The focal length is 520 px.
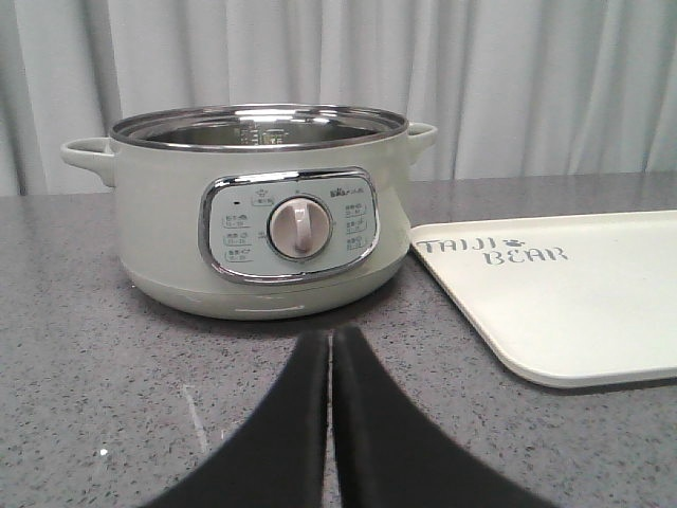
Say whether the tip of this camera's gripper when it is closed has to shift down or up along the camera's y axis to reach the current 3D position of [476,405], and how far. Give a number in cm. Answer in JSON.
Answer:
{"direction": "down", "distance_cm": 6.9}

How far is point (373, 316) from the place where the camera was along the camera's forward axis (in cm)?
39.7

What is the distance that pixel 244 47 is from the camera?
2.283 feet

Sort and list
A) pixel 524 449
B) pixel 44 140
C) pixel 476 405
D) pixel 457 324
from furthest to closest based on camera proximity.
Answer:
pixel 44 140 → pixel 457 324 → pixel 476 405 → pixel 524 449

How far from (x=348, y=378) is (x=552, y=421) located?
24.2 centimetres

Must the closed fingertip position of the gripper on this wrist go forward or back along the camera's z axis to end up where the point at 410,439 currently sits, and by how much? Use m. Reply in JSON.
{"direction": "back", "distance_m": 0.047}

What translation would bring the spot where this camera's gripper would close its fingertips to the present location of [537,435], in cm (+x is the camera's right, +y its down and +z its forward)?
(11.1, 7.7, 15.8)

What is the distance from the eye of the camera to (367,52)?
2.415 ft

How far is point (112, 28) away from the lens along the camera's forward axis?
671 mm

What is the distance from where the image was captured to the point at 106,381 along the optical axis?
0.328 metres

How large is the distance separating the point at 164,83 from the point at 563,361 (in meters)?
0.597

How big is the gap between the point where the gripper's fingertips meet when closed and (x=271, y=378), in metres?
0.219

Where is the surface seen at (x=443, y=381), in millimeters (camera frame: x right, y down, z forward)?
(72, 92, 323)

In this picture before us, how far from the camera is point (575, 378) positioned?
0.304m

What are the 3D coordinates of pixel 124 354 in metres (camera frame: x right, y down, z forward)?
(-0.137, 0.083, 0.357)

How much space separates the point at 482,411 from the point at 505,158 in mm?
570

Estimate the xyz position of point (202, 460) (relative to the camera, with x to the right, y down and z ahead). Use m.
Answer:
(-0.062, 0.115, 0.265)

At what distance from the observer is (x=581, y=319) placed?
14.94 inches

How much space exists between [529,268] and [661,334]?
125mm

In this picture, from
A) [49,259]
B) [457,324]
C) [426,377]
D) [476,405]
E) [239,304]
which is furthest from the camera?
[49,259]

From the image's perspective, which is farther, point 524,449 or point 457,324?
point 457,324

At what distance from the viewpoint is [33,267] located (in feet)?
1.635

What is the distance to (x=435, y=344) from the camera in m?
0.361

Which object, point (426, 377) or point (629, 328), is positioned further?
point (629, 328)

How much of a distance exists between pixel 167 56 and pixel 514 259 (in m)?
0.511

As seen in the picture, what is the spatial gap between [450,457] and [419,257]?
41.6 centimetres

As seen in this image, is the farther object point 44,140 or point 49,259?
point 44,140
